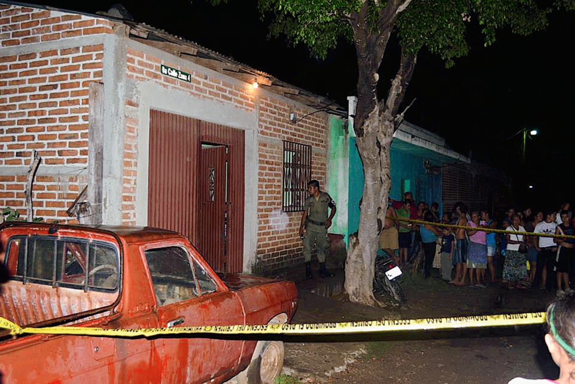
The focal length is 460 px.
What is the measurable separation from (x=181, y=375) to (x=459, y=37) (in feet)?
22.7

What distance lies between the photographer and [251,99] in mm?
8836

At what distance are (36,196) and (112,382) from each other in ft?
13.6

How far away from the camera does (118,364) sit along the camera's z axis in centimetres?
297

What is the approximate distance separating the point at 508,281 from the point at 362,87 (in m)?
5.81

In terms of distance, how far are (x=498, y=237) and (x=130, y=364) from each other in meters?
11.2

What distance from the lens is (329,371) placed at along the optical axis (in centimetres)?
540

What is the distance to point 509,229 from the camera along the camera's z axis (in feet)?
34.8

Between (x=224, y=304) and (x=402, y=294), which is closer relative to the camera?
(x=224, y=304)

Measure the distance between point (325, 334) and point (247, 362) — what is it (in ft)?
6.40

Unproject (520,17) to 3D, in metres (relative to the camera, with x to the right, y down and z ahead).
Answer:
(4.15, -3.11, 8.20)

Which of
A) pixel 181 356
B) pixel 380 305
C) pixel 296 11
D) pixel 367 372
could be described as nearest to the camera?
pixel 181 356

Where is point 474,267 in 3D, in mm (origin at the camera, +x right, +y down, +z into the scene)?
(4087, 1638, 10039)

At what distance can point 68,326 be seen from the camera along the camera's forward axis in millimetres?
2830

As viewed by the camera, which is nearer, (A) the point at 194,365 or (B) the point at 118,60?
(A) the point at 194,365

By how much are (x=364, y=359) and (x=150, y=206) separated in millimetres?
3603

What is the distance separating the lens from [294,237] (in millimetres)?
10484

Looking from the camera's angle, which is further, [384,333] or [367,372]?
[384,333]

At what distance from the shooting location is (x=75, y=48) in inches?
237

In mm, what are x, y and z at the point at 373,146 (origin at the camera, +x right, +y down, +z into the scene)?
(1423, -749, 7605)

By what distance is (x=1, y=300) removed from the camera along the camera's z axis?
3561 millimetres

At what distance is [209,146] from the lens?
8.33m

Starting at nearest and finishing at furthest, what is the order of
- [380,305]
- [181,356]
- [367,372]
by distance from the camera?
[181,356], [367,372], [380,305]
